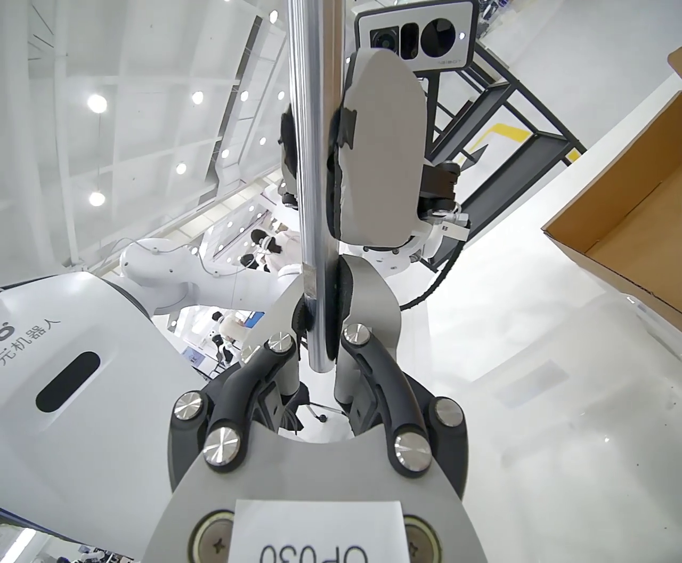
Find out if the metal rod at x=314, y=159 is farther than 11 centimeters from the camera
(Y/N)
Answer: N.
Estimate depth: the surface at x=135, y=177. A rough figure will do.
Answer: About 349 centimeters.
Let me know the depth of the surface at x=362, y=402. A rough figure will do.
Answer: About 8 centimeters.
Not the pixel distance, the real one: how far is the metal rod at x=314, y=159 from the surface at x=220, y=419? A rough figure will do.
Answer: About 8 centimeters.
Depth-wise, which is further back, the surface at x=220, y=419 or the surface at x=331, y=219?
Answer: The surface at x=331, y=219.
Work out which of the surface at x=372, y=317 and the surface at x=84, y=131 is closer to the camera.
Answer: The surface at x=372, y=317.
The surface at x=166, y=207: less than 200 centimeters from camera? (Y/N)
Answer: N.
